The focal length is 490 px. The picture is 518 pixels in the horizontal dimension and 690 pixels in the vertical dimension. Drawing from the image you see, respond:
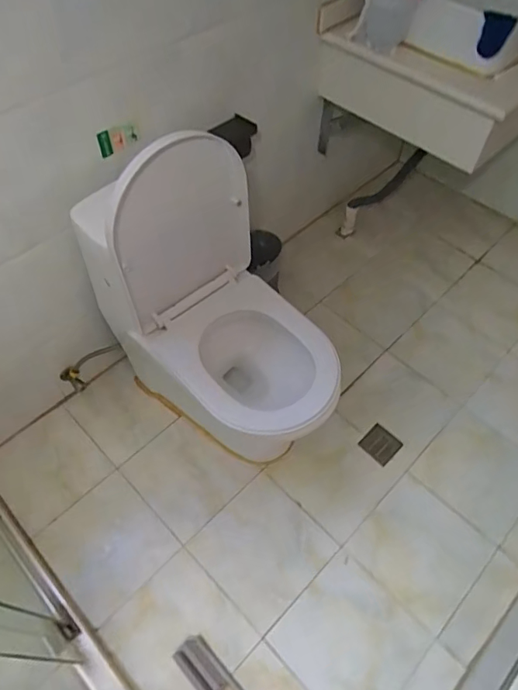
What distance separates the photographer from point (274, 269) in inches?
68.37

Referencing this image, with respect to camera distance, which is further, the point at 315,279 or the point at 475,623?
the point at 315,279

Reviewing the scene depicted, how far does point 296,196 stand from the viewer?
6.249ft

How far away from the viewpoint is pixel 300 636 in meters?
1.241

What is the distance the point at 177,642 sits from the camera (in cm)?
121.9

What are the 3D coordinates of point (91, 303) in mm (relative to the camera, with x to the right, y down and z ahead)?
(-470, -116, 1368)

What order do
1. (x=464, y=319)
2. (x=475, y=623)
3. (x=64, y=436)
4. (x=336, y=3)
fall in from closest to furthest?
(x=475, y=623) < (x=336, y=3) < (x=64, y=436) < (x=464, y=319)

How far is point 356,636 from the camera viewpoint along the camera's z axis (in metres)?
1.237

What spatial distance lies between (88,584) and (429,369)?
129.0cm

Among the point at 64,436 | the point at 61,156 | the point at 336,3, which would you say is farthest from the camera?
the point at 64,436

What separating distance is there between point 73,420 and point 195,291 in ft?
2.207

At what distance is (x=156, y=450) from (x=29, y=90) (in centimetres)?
101.7

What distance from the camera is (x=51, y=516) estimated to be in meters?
1.426

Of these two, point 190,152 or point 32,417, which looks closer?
point 190,152

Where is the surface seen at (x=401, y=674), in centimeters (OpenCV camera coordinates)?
(34.8, 80.5, 119.4)

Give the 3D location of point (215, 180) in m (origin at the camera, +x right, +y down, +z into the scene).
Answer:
(-0.100, -0.376, 1.114)

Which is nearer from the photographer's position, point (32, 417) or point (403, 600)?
point (403, 600)

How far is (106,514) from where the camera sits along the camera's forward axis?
1.438 metres

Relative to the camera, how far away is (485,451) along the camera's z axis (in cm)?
157.8

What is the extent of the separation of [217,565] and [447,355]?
3.577ft

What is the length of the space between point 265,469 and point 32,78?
1151 mm

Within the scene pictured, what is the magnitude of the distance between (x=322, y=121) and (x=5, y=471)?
61.97 inches

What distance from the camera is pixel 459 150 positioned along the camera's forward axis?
62.16 inches
